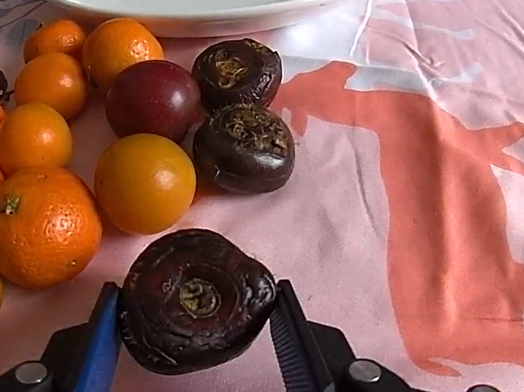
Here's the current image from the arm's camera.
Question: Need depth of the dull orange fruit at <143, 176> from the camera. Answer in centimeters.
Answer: 13.8 cm

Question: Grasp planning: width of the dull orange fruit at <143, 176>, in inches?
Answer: 1.3 in

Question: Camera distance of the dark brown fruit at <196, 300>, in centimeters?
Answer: 10.6 cm

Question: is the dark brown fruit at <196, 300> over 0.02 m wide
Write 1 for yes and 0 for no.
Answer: 1

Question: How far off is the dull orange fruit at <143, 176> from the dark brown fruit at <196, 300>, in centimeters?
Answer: 4.9 cm

